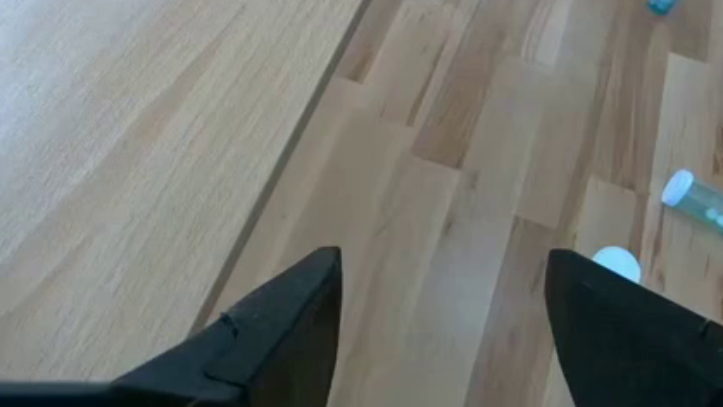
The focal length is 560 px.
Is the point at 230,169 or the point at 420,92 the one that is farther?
the point at 420,92

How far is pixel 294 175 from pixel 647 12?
1.098 ft

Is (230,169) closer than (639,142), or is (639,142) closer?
(230,169)

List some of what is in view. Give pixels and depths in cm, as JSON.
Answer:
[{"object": "shelf", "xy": [107, 104], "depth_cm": 23.3}]

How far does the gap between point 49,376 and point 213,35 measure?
14.8cm

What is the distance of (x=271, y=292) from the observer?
0.278 feet

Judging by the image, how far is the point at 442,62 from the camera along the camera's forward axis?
0.428 metres

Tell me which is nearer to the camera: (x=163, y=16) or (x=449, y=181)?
(x=163, y=16)

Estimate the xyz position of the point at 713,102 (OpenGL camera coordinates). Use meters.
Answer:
(0.280, 0.080, -0.418)

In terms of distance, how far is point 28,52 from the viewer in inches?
9.56

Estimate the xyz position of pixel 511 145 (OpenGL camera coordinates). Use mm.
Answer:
(109, 42, -398)

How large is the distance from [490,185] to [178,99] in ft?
0.739

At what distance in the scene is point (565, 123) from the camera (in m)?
0.407

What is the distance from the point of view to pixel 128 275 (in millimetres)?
204

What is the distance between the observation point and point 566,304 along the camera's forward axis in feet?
0.308

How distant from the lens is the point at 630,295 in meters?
0.082

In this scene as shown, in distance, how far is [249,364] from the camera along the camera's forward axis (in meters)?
0.064

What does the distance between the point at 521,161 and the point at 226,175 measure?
0.241 m
